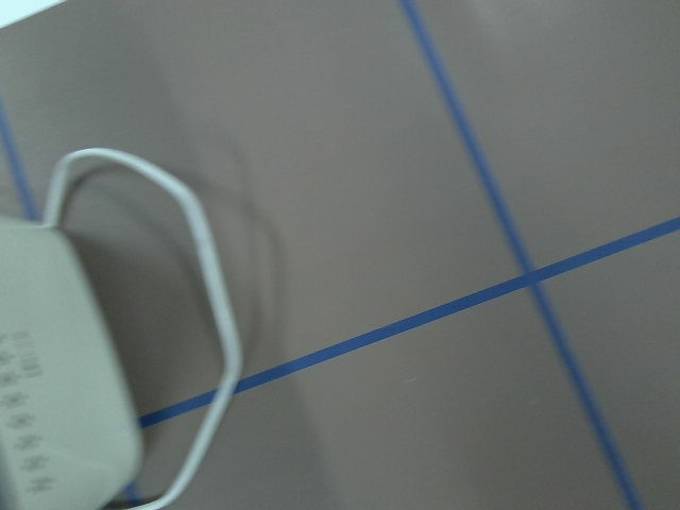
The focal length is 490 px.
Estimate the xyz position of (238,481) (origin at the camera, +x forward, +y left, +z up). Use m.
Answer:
(0.425, 0.088, -0.194)

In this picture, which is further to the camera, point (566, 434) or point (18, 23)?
point (18, 23)

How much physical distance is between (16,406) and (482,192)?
15.07 inches

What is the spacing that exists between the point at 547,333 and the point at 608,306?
55 millimetres

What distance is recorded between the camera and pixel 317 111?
44.0 cm

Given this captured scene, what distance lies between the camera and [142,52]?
455mm

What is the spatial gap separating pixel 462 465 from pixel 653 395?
168mm

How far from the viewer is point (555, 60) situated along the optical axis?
42.8 cm

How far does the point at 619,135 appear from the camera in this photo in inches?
16.57

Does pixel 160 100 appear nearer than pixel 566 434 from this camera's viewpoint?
No

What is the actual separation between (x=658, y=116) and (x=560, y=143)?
8.6 cm

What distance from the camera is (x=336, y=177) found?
0.435 metres

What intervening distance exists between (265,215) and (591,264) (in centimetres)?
28.2

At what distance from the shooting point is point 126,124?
45.2 cm

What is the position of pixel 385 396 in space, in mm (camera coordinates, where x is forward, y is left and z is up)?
(420, -38, -119)

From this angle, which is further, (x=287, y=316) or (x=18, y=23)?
(x=18, y=23)

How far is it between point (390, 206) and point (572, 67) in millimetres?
198

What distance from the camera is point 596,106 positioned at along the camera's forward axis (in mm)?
423

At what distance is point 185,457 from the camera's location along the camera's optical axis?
0.429 m

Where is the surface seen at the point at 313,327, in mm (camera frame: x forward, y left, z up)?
(428, 23, -61)

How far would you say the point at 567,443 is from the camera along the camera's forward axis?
1.338ft
